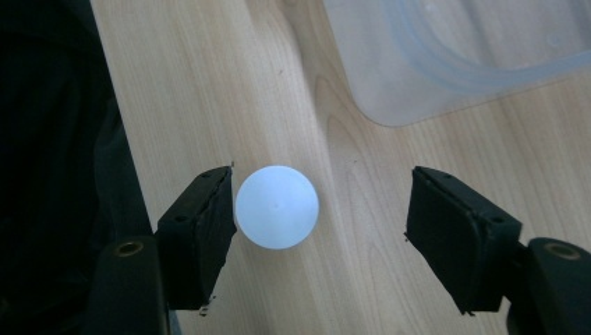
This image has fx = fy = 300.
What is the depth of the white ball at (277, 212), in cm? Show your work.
True span ~ 3.9 cm
Endpoints: (277, 166), (277, 249)
Apparent span = 249 - 166 = 83 px
Distance from the camera = focal length * true span / apparent span = 300 * 3.9 / 83 = 14.1 cm
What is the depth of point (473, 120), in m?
0.20
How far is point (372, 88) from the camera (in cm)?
20.4
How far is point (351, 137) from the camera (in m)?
0.20
